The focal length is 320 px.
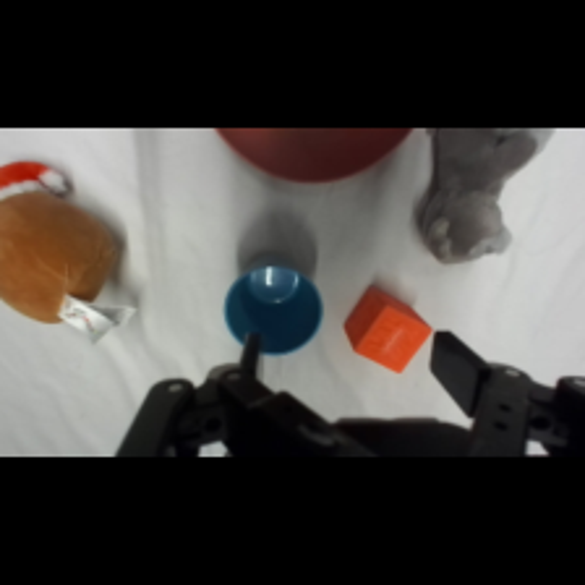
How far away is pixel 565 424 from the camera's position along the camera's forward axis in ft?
0.332

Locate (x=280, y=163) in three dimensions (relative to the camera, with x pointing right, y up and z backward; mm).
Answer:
(-11, 109, -258)

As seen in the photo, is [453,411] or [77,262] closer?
[77,262]

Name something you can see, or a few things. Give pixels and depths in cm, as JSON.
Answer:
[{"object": "orange-brown toy", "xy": [53, 254], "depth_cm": 24.2}, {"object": "small blue cup", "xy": [272, 309], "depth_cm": 33.1}, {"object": "pink bowl", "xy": [312, 150], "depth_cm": 27.5}, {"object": "grey plush toy", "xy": [468, 189], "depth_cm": 26.3}]

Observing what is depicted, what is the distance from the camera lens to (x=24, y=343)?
34.6 centimetres

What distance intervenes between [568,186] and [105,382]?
0.532 meters

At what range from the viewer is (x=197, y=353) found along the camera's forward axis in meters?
0.358

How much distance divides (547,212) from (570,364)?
0.639 feet

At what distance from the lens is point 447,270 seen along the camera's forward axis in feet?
1.091

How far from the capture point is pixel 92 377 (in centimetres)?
36.4

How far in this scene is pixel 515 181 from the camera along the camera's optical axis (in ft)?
0.999

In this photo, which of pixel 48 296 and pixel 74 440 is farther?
pixel 74 440

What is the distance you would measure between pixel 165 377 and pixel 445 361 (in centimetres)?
32.3

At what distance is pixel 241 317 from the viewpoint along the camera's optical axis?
0.295 metres

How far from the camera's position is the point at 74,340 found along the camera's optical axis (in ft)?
1.139

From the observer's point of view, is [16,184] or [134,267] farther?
[134,267]

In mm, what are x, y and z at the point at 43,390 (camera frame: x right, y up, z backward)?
(-292, -110, -368)

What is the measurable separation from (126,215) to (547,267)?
0.434 m
